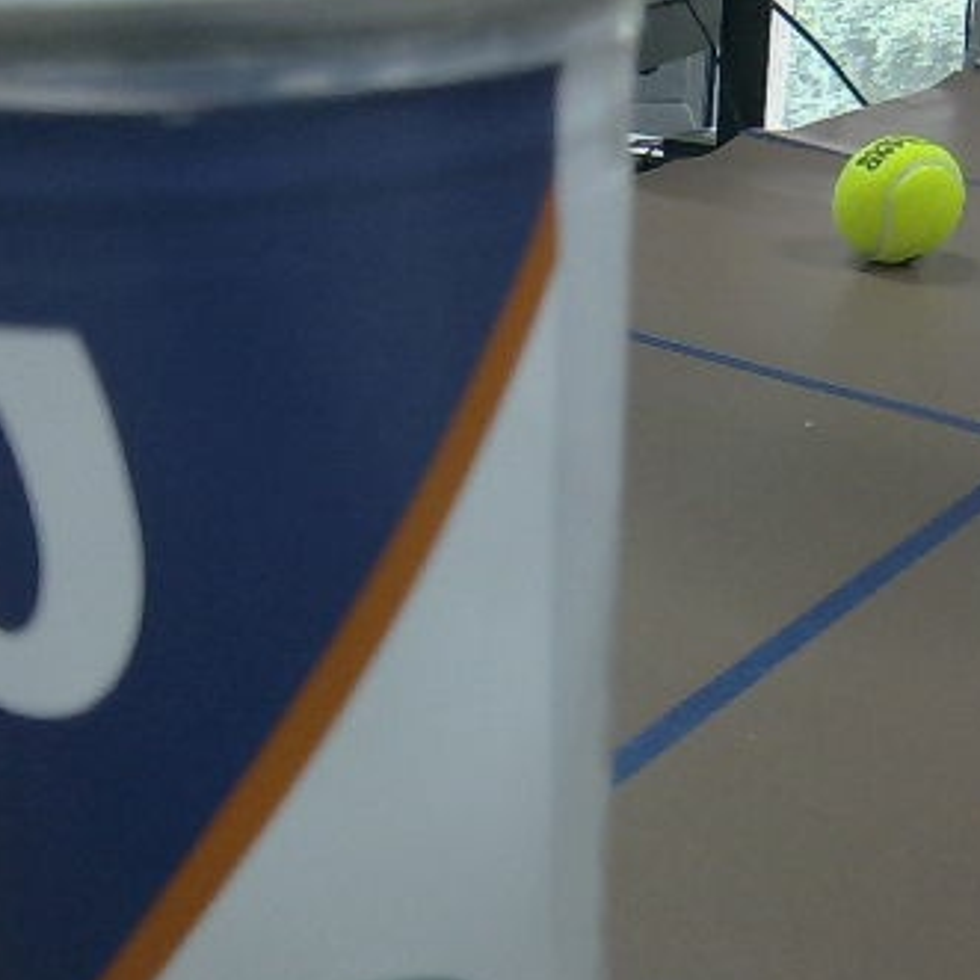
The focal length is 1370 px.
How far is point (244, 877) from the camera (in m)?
0.118
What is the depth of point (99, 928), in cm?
12.1
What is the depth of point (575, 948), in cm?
15.9
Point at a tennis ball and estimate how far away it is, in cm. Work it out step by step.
Location: (901, 188)
Edges: (833, 199), (963, 199)
Size in pixels = 963 - 833 = 130 px
True size ≈ 6.7 cm
Distance from the camera = focal length · true size / size in pixels = 1370 · 6.7 / 130 = 70.6 cm
